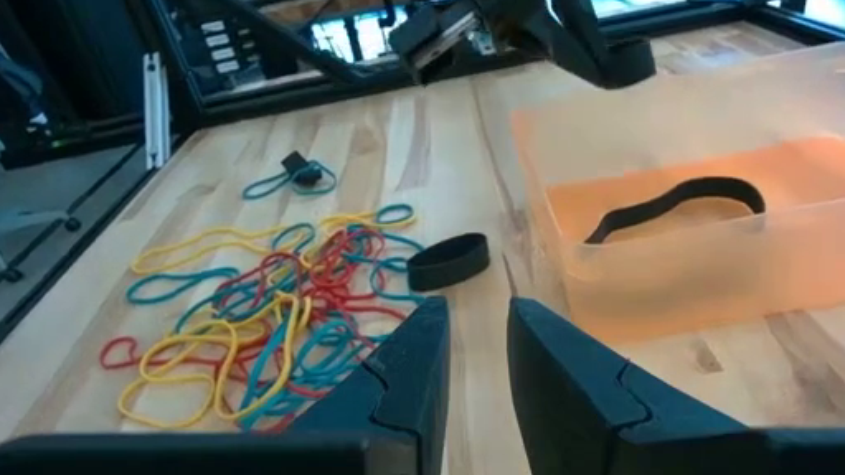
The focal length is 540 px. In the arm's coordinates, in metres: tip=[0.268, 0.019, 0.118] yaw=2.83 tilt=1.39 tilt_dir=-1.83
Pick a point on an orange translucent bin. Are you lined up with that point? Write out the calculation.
Orange translucent bin: pixel (835, 253)
Going straight down, the gripper lands: below the image
Gap right in the image ≈ 0.153 m
Gap up in the image ≈ 0.124 m
Image right, in the arm's axes = (cos(yaw), sin(yaw)) = (cos(2.83), sin(2.83)) = (-0.952, 0.307)
Image up, in the arm's axes = (-sin(yaw), cos(yaw)) = (-0.307, -0.952)
Move = gap right * image right + gap up * image up = 0.153 * (-0.952, 0.307) + 0.124 * (-0.307, -0.952) = (-0.184, -0.071) m
Target = tip + move = (0.268, 0.019) + (-0.184, -0.071) = (0.084, -0.052) m
Distance to move = sqrt((-0.184)^2 + (-0.071)^2) = 0.197 m
Lined up (within 0.02 m)? 0.197 >= 0.02, so no
